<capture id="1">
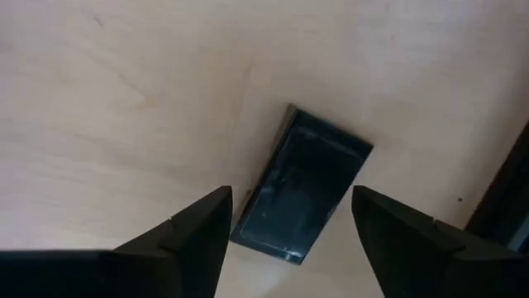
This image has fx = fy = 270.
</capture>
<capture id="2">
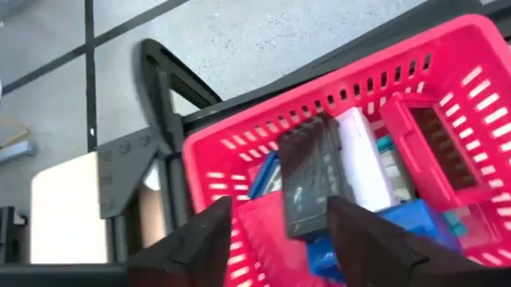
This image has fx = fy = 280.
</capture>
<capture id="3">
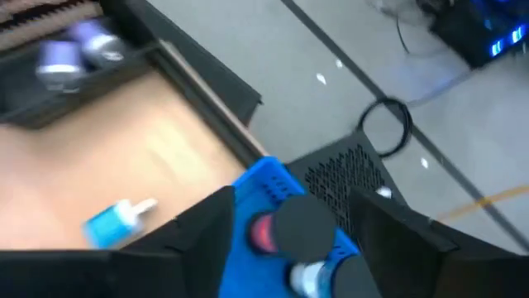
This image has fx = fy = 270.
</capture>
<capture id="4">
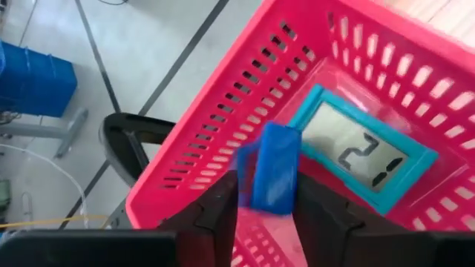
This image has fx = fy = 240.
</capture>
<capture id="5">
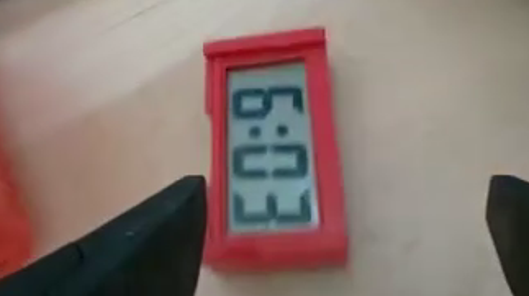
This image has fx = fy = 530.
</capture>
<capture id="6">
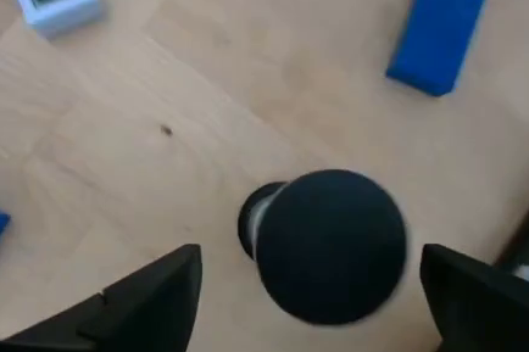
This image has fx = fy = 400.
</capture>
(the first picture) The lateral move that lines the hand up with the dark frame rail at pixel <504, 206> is 11 cm to the right.
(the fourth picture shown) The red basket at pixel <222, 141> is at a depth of 14 cm.
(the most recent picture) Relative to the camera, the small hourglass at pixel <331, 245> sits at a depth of 10 cm.
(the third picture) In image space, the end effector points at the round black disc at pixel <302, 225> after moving down.
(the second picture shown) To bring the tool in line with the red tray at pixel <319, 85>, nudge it right.
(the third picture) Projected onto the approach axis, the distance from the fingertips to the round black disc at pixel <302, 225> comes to 5 cm.
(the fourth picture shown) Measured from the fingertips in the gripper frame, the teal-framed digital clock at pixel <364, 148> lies 5 cm to the right, 1 cm up and 1 cm forward.
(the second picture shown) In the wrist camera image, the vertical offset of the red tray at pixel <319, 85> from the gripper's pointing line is 4 cm up.
